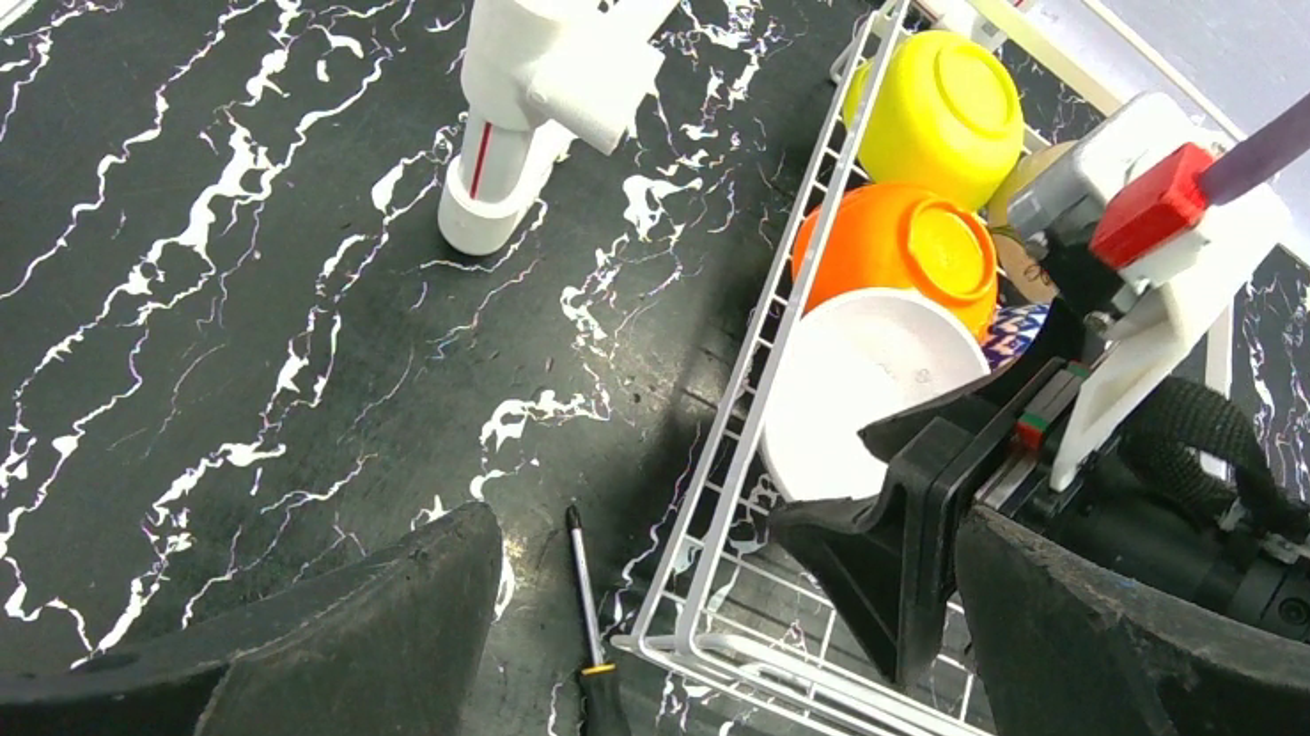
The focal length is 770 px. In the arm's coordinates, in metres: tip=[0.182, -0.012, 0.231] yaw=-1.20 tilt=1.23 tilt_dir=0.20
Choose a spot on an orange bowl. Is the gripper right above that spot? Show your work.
Orange bowl: at (910, 243)
Spot straight below the gripper: (513, 608)
Offset right in the picture: about 0.145 m
Offset up in the picture: about 0.164 m
Picture right, in the arm's axes = (cos(yaw), sin(yaw)) = (cos(-1.20), sin(-1.20)) = (0.362, -0.932)
Picture up, in the arm's axes = (-sin(yaw), cos(yaw)) = (0.932, 0.362)
Move = offset right * picture right + offset up * picture up = 0.145 * (0.362, -0.932) + 0.164 * (0.932, 0.362) = (0.205, -0.076) m
New position = tip + move = (0.182, -0.012) + (0.205, -0.076) = (0.387, -0.088) m
Length of the move = sqrt(0.205^2 + (-0.076)^2) = 0.219 m
Lined up (within 0.02 m)? 0.219 >= 0.02, so no
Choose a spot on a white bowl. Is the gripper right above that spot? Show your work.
White bowl: at (885, 353)
Spot straight below the gripper: (513, 608)
Offset right in the picture: about 0.147 m
Offset up in the picture: about 0.118 m
Picture right, in the arm's axes = (cos(yaw), sin(yaw)) = (cos(-1.20), sin(-1.20)) = (0.362, -0.932)
Picture up, in the arm's axes = (-sin(yaw), cos(yaw)) = (0.932, 0.362)
Move = offset right * picture right + offset up * picture up = 0.147 * (0.362, -0.932) + 0.118 * (0.932, 0.362) = (0.163, -0.094) m
New position = tip + move = (0.182, -0.012) + (0.163, -0.094) = (0.345, -0.106) m
Length of the move = sqrt(0.163^2 + (-0.094)^2) = 0.188 m
Lined up (within 0.02 m)? 0.188 >= 0.02, so no
